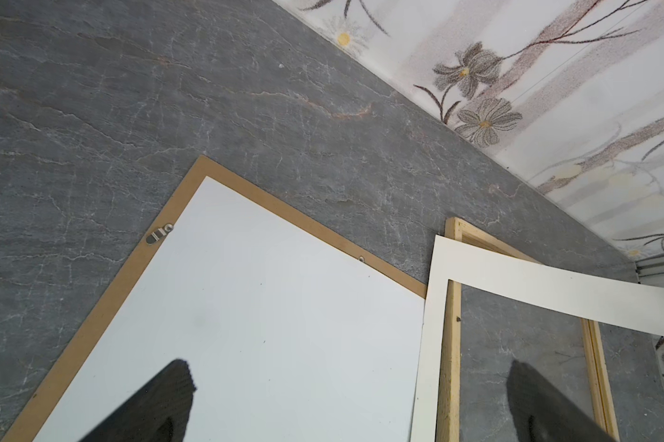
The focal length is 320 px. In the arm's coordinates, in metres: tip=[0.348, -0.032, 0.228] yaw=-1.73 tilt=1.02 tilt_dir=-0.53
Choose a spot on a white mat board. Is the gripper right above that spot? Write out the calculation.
White mat board: pixel (292, 329)
Spot straight below the gripper: (216, 367)
Error right in the image ≈ 0.063 m
Error up in the image ≈ 0.029 m
Image right, in the arm's axes = (cos(yaw), sin(yaw)) = (cos(-1.73), sin(-1.73)) = (-0.159, -0.987)
Image up, in the arm's axes = (-sin(yaw), cos(yaw)) = (0.987, -0.159)
Move = error right * image right + error up * image up = 0.063 * (-0.159, -0.987) + 0.029 * (0.987, -0.159) = (0.019, -0.067) m
New position = tip + move = (0.348, -0.032) + (0.019, -0.067) = (0.367, -0.099) m
Length of the move = sqrt(0.019^2 + (-0.067)^2) = 0.070 m
Lined up (within 0.02 m)? 0.070 >= 0.02, so no
